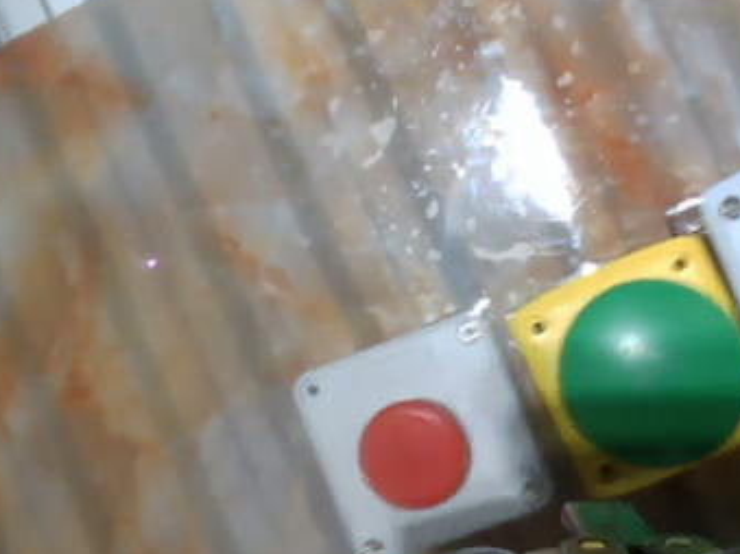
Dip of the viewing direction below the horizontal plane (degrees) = 82 deg
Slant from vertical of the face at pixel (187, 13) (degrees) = 90 deg
